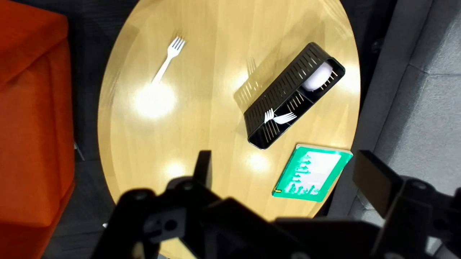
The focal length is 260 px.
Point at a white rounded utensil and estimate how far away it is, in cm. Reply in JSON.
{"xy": [318, 77], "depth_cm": 57.3}
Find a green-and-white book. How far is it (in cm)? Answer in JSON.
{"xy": [312, 173], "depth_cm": 88.4}
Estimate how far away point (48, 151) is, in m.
0.860
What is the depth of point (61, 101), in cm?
89.6
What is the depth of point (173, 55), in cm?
59.2
